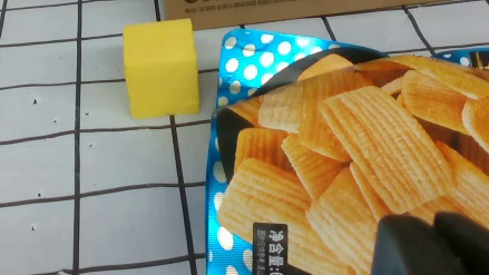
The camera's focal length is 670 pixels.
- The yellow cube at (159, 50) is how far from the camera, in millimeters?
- Roughly 331 millimeters.
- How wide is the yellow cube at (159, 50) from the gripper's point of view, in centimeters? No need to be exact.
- Roughly 3 centimeters.
